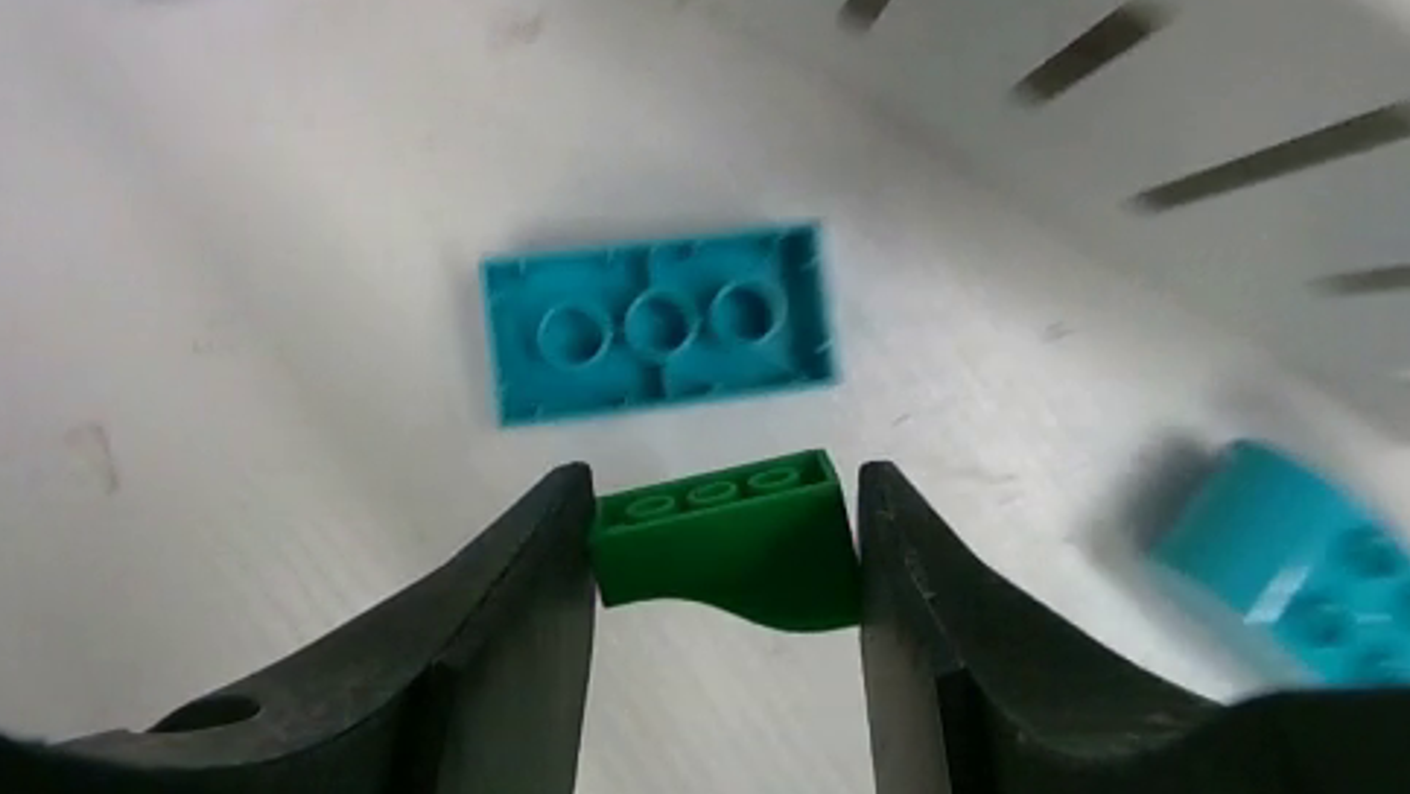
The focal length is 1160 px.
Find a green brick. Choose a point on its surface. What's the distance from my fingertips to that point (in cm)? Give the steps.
Where the fingertips would meet: at (730, 490), depth ≈ 14.9 cm
Green brick: at (748, 538), depth ≈ 13.5 cm
Ahead = object depth - fingertip depth = 13.5 - 14.9 = -1.4 cm
Right of the fingertips ≈ 0.3 cm
Down from the fingertips ≈ 0.4 cm
Straight-line distance = sqrt(ahead^2 + right^2 + down^2) = sqrt((-1.4)^2 + 0.3^2 + 0.4^2) = 1.5 cm
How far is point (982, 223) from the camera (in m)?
0.246
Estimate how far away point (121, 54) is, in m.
0.225
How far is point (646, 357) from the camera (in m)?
0.216
